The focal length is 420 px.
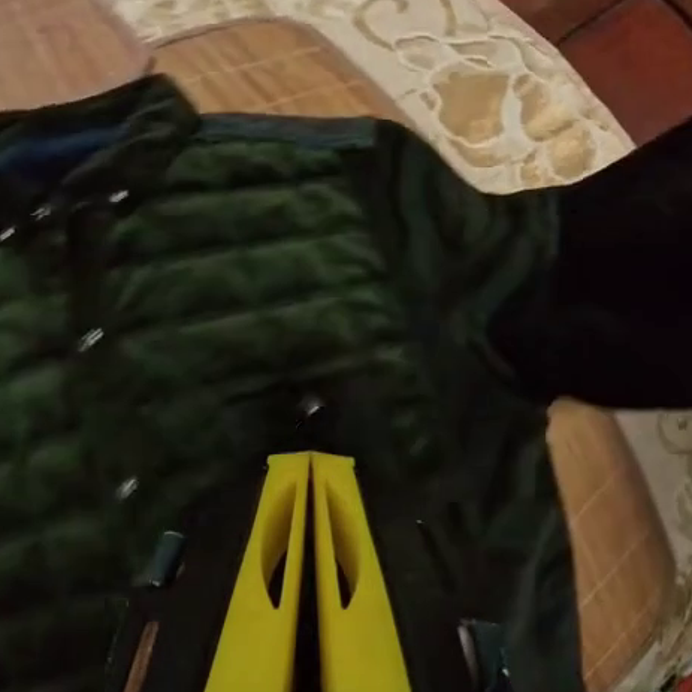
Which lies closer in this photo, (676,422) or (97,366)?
(97,366)

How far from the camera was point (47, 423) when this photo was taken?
23.2cm

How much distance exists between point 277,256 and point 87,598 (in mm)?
281

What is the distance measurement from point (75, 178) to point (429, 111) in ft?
1.206

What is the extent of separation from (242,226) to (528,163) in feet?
1.077

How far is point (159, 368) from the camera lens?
267 mm

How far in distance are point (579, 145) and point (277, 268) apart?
0.389 meters

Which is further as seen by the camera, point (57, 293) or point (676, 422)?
point (676, 422)

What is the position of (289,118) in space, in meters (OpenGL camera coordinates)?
(-0.047, 0.216, -0.376)

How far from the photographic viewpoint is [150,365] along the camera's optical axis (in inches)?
10.46

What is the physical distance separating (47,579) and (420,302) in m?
0.347

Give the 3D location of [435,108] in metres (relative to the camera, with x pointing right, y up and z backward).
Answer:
(0.104, 0.275, -0.455)

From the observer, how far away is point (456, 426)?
32.5cm

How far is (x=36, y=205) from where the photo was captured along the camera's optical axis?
0.852ft

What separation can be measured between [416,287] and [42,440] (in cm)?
30.3

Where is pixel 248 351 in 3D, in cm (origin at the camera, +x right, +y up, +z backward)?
(-6.7, -0.3, -29.3)

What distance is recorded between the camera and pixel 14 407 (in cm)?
22.7

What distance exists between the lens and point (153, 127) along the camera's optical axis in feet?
1.019

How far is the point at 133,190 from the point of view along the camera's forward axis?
0.965 feet

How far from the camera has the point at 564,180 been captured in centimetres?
44.2
